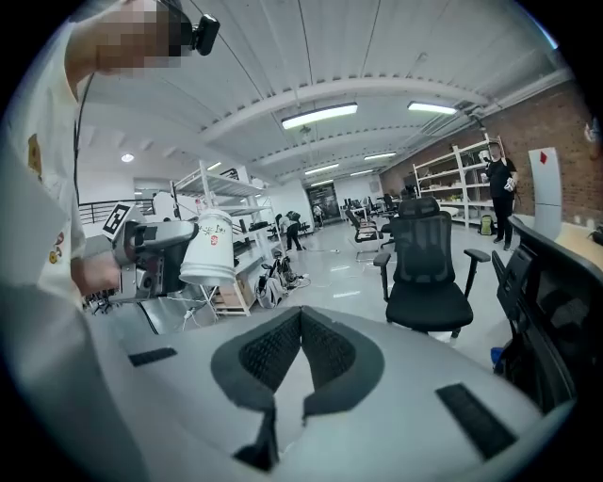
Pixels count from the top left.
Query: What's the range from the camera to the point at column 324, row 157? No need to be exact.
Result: 467 centimetres.
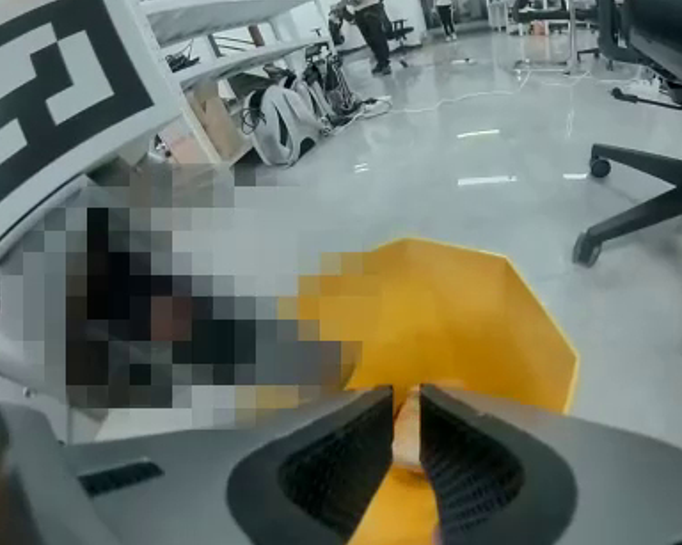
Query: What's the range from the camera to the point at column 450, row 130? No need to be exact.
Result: 104 centimetres.
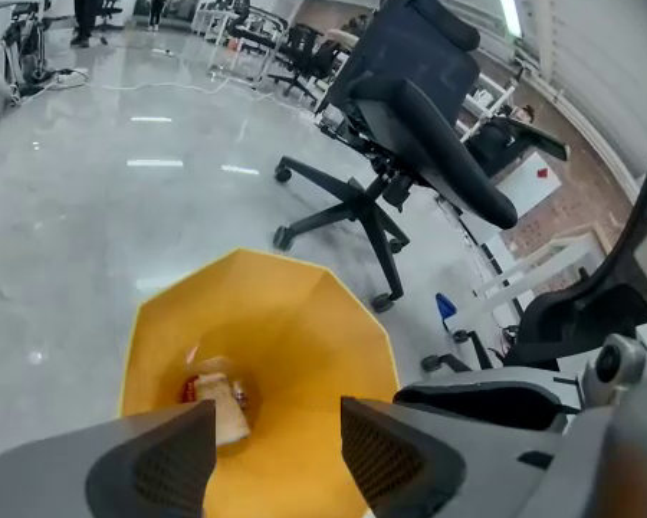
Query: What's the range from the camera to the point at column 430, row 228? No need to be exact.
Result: 180 centimetres.
